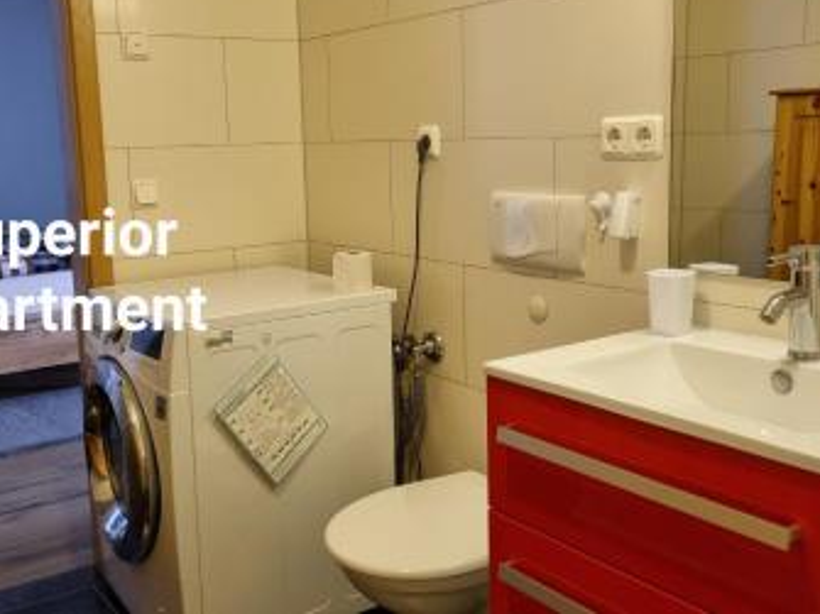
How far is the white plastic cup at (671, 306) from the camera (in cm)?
162.0
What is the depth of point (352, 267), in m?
2.27
